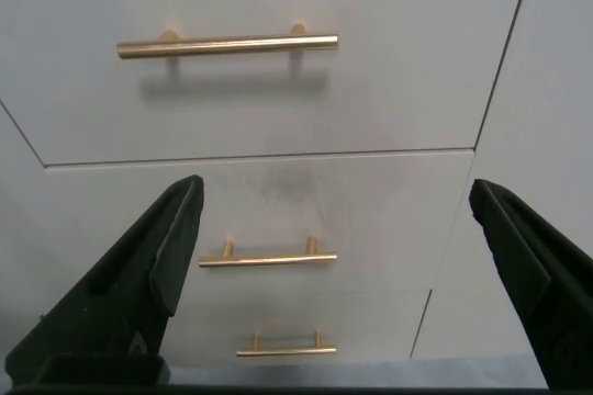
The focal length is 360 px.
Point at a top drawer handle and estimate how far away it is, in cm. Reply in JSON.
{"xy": [227, 46], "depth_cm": 21.2}
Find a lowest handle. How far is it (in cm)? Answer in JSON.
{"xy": [288, 350], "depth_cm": 54.0}
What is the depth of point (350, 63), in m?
0.25
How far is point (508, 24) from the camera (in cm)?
23.2
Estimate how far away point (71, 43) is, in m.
0.23
